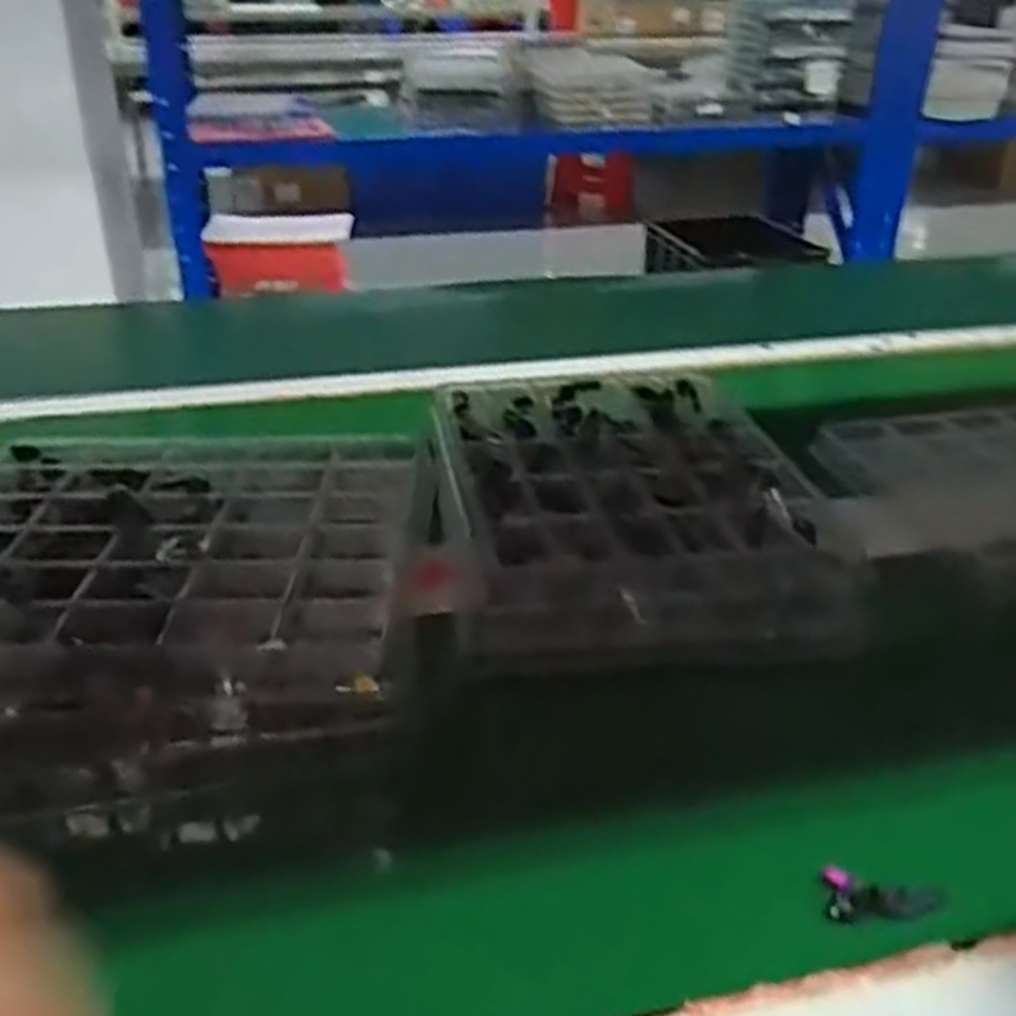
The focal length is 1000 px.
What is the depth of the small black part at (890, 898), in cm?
45.1
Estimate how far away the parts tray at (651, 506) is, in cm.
71.0
